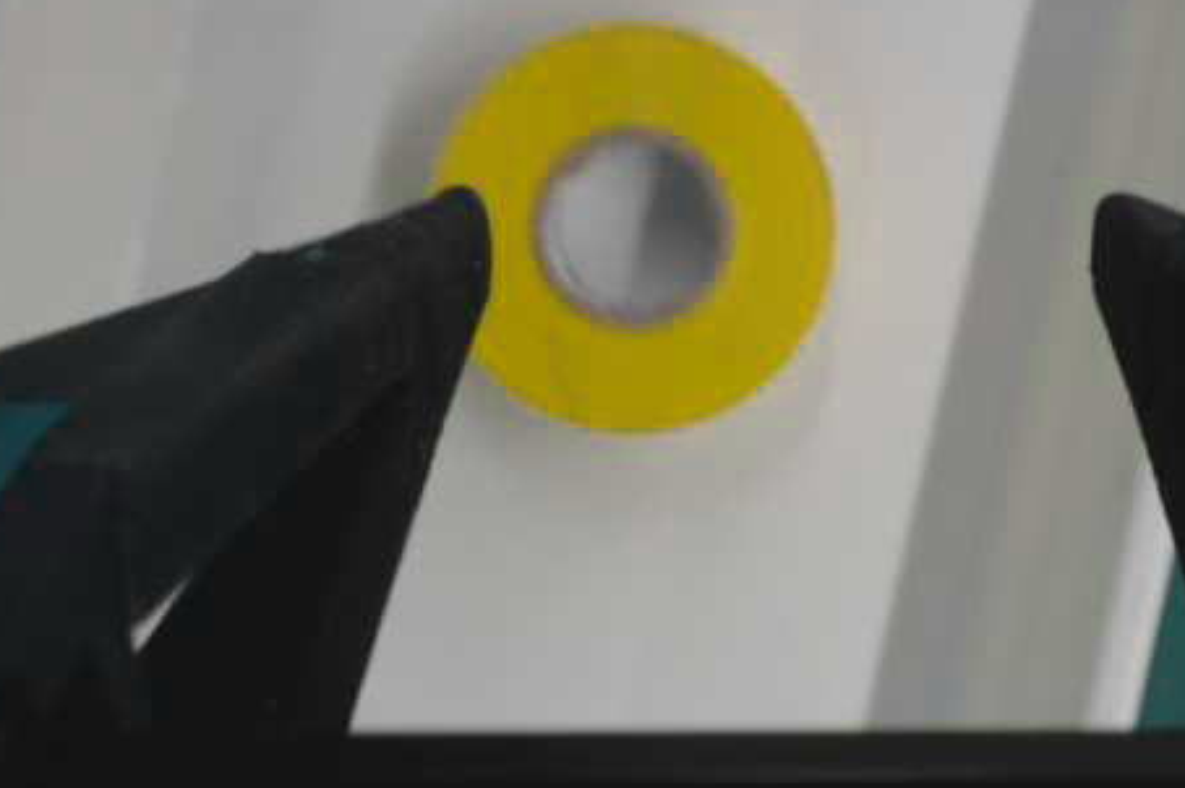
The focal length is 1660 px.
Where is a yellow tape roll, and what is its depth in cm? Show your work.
Location: (599, 371)
Edge pixels: (598, 30), (686, 425)
Span in pixels = sqrt((686 - 598)^2 + (425 - 30)^2) = 405 px
Actual span: about 7.4 cm
Depth = focal length * actual span / span in pixels = 1660 * 7.4 / 405 = 30.3 cm
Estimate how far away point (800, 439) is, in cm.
32.4
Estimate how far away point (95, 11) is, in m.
0.308
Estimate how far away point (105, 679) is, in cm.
8.9
